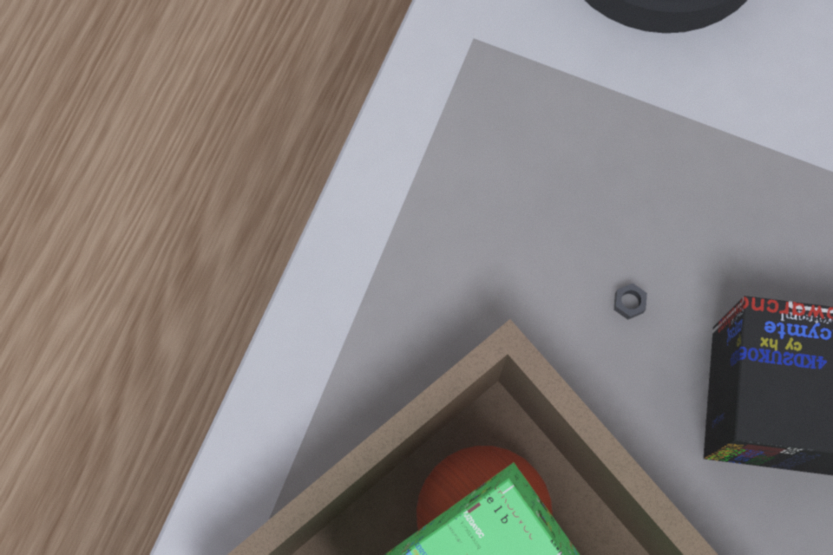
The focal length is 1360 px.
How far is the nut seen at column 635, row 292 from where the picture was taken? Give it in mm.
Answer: Around 729 millimeters
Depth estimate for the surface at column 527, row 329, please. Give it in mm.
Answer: Around 730 millimeters
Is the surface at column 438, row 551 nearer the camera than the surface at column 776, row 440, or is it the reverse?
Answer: The surface at column 438, row 551
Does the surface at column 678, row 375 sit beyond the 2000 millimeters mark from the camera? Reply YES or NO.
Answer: NO
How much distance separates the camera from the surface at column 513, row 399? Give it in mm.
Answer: Around 717 millimeters
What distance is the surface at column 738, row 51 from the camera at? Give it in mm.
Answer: Around 772 millimeters
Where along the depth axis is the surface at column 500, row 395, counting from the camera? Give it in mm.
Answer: Around 718 millimeters
